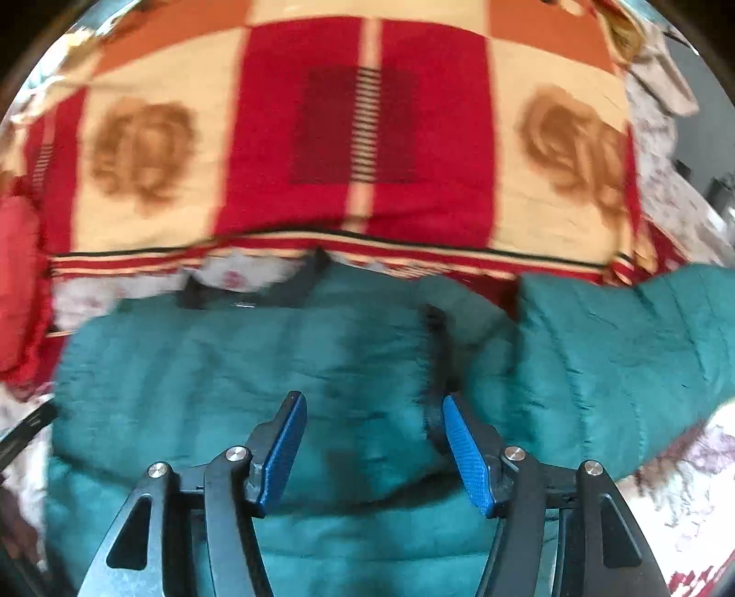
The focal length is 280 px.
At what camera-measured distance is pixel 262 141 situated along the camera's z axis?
8.90 inches

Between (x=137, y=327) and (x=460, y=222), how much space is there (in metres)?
0.366

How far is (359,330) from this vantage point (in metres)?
0.192

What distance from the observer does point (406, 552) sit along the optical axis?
0.370 ft

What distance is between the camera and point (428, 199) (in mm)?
252

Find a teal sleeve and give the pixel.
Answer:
(620, 340)

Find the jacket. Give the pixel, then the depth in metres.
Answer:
(230,368), 0.175 metres

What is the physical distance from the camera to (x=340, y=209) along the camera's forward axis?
0.250 meters

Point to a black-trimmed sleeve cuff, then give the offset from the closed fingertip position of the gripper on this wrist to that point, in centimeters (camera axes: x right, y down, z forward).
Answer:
[441,349], offset (4.5, -2.1, 4.8)

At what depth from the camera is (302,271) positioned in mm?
258

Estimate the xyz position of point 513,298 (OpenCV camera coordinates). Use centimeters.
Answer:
(14.7, -2.7, 26.3)

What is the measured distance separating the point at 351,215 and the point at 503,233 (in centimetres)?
15.7

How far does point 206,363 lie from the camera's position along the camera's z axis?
0.586ft

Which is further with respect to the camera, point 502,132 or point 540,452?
point 502,132

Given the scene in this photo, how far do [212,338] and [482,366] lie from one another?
0.194 metres

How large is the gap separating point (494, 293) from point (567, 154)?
7.60 inches

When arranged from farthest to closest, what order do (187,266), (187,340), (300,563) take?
(187,266) > (187,340) > (300,563)

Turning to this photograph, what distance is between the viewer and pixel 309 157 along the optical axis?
0.236 meters

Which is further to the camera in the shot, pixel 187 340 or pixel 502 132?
pixel 502 132

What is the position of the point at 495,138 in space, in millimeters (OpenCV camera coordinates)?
(132, -195, 229)
